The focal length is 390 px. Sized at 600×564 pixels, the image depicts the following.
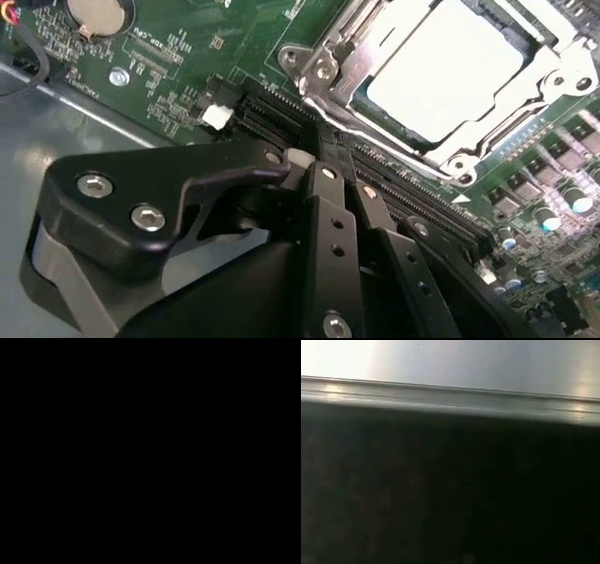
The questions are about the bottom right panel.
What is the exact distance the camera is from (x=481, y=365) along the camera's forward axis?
0.197m

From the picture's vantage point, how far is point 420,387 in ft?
0.636

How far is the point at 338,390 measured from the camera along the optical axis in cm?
19.1

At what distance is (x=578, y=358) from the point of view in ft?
0.658

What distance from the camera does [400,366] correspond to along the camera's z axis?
0.639ft

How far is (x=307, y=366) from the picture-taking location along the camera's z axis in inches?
7.54

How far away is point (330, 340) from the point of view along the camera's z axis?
19.4 cm

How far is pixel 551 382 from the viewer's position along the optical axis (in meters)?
0.198
